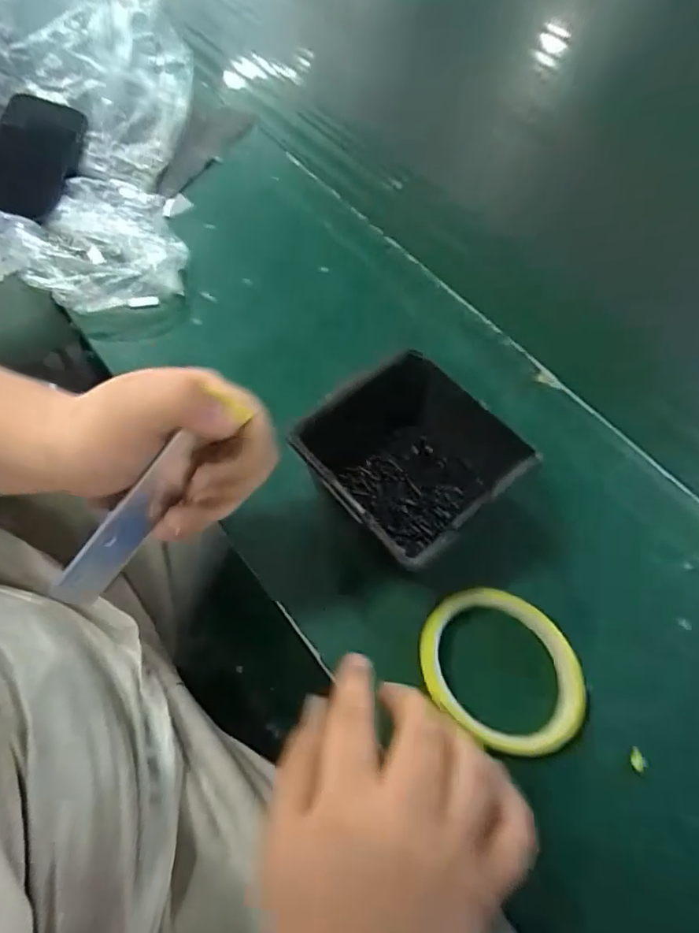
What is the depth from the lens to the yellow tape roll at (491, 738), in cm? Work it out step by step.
Opposite edges: (420, 672), (583, 673)
Physical span across the line of sight ≈ 9.6 cm
Span in the image = √((583 - 420)² + (673 - 672)²) = 163 px
Focal length ≈ 540 px
Distance from the camera = focal length × physical span / span in the image = 540 × 9.6 / 163 = 31.8 cm
